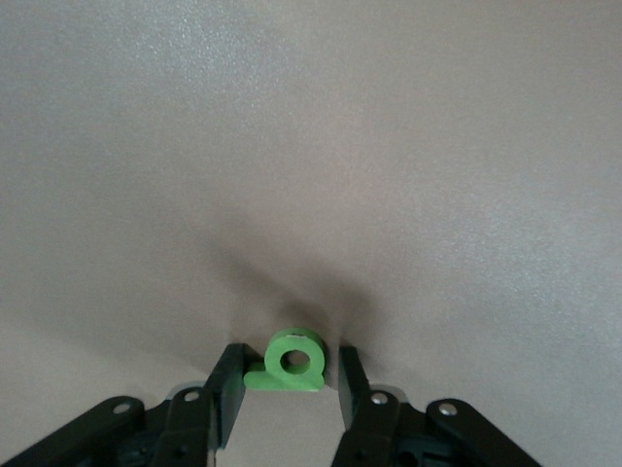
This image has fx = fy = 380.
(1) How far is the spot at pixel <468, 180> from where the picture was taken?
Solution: Its depth is about 13.8cm.
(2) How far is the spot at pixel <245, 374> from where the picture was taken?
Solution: Its depth is about 15.0cm.
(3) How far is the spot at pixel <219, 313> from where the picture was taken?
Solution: Its depth is about 15.2cm.
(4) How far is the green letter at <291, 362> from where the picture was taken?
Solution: Its depth is about 15.4cm.
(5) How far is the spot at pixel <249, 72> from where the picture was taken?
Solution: Its depth is about 13.4cm.
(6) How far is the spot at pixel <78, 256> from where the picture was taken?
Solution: Its depth is about 15.0cm.
